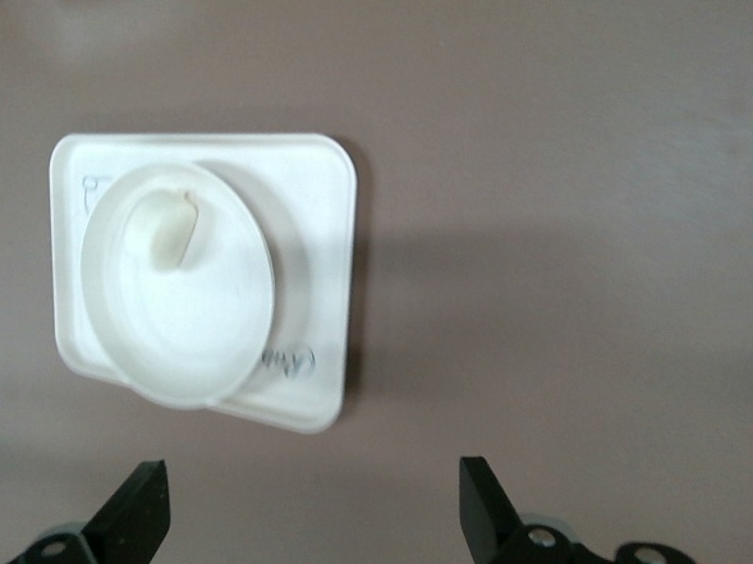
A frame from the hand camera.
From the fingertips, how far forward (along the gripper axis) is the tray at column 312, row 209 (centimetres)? 20.6cm
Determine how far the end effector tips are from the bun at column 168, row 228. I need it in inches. 10.4in
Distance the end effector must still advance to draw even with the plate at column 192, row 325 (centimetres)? 25.5cm
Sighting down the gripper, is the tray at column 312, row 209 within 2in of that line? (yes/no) No
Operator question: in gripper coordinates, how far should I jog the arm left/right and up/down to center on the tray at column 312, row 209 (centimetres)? 1.2cm left and 9.3cm up
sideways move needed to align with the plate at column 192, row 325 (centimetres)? 11.7cm left
